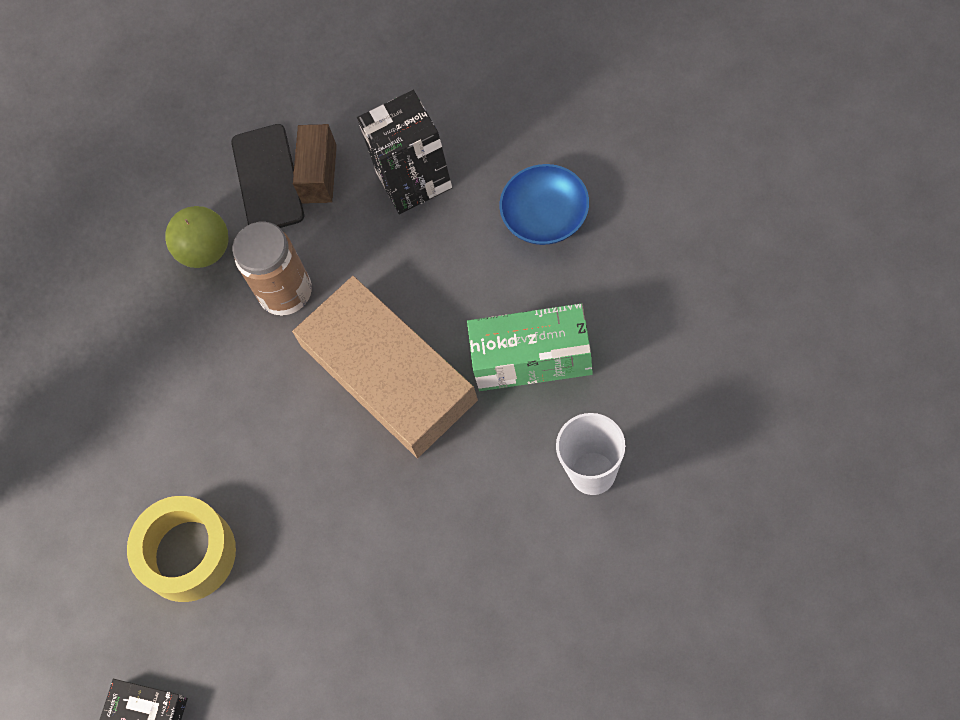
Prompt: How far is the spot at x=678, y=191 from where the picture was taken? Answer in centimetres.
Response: 165 centimeters

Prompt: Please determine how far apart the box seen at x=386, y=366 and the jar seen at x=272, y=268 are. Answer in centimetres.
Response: 17 centimeters

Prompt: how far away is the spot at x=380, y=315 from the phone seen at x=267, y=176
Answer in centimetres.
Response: 27 centimeters

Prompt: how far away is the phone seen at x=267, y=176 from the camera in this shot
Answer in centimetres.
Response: 171 centimeters

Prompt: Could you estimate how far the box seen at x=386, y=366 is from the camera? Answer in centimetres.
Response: 155 centimeters

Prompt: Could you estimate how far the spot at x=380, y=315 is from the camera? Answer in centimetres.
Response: 158 centimeters

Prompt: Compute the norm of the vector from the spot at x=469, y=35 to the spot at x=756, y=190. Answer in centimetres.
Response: 43 centimeters

